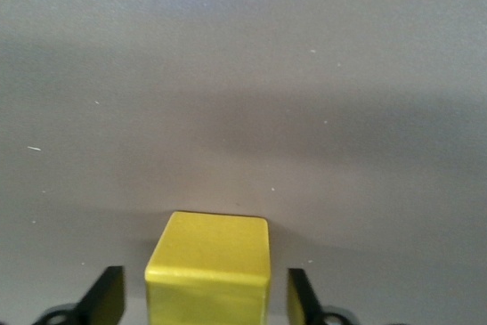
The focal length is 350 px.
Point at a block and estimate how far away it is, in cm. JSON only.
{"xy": [208, 297], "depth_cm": 13.8}
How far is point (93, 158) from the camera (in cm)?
17.4
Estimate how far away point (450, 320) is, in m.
0.193
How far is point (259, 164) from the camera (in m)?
0.169
